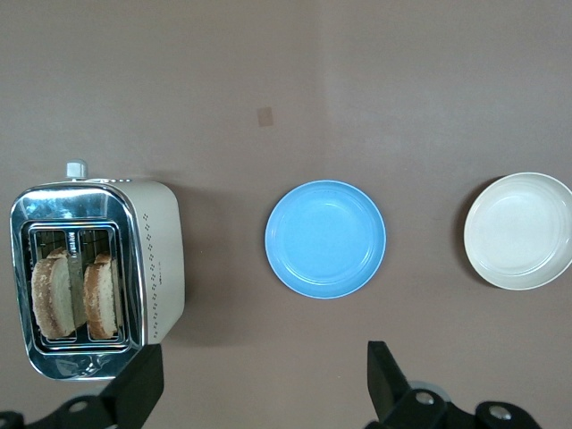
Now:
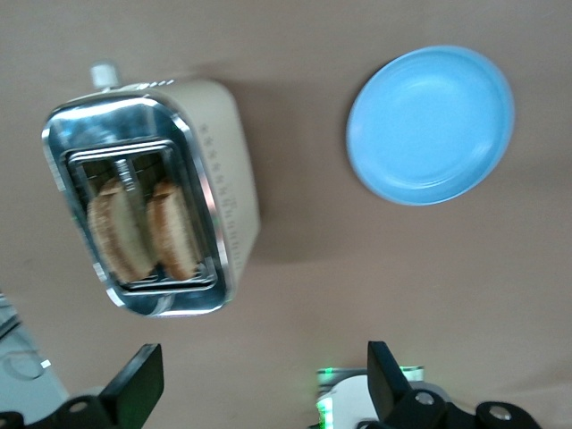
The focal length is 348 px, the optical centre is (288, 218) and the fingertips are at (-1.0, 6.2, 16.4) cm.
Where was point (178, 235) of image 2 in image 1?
[106, 298]
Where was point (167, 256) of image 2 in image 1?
[92, 313]
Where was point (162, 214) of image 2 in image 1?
[97, 276]
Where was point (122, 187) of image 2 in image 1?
[67, 254]
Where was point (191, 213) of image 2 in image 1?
[121, 282]
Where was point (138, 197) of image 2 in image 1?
[78, 264]
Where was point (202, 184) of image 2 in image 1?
[134, 259]
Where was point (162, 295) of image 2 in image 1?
[77, 357]
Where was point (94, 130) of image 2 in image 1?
[55, 208]
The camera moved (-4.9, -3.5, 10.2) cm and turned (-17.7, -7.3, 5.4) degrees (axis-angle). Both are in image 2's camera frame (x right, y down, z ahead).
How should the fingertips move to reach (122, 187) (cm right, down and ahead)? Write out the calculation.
Same point in image 1: (67, 254)
Lens distortion: small, but the point shifts too little to triangulate reliably
Estimated depth ≈ 33.3 cm
Right of the camera = (x - centre x) · depth / focal length = (122 - 288) · 33.3 / 348 = -15.9 cm
Down from the camera = (y - centre y) · depth / focal length = (187 - 218) · 33.3 / 348 = -3.0 cm
From the fingertips = (right, down, depth) - fingertips = (-15.9, -3.0, 33.3) - (-1.0, 6.2, 16.4) = (-14.9, -9.2, 16.9) cm
Would closing now pinch that exact spot? no
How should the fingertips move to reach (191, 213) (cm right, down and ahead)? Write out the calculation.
Same point in image 1: (121, 282)
Lens distortion: small, but the point shifts too little to triangulate reliably
Estimated depth ≈ 34.3 cm
Right of the camera = (x - centre x) · depth / focal length = (191 - 288) · 34.3 / 348 = -9.6 cm
Down from the camera = (y - centre y) · depth / focal length = (213 - 218) · 34.3 / 348 = -0.5 cm
From the fingertips = (right, down, depth) - fingertips = (-9.6, -0.5, 34.3) - (-1.0, 6.2, 16.4) = (-8.6, -6.7, 17.9) cm
Would closing now pinch that exact spot? no
